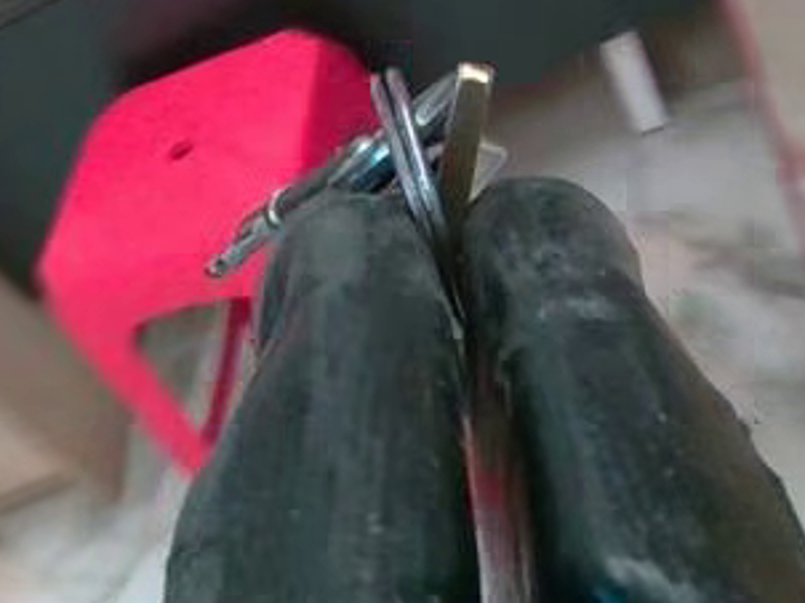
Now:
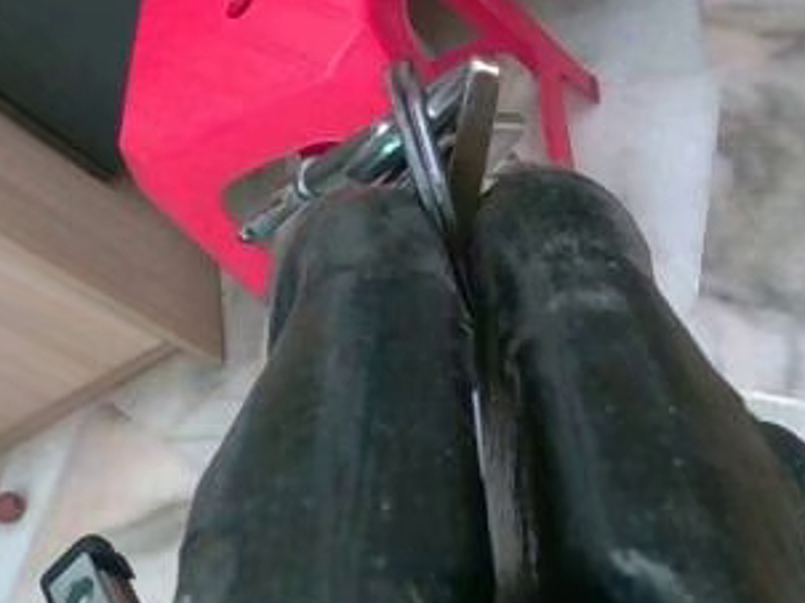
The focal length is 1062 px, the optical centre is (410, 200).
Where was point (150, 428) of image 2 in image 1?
[30, 561]
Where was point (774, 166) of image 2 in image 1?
hidden
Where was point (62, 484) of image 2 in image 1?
out of view
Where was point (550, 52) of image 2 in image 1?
hidden
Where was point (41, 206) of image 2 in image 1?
out of view
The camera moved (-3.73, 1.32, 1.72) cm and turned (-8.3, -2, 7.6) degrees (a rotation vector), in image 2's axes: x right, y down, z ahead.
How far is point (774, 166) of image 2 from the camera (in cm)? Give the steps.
Match in image 1: hidden, so can't triangulate
Depth by eye ~ 103.4 cm
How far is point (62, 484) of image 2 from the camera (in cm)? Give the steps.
Match in image 1: out of view, so can't triangulate
Depth by eye ~ 134.2 cm
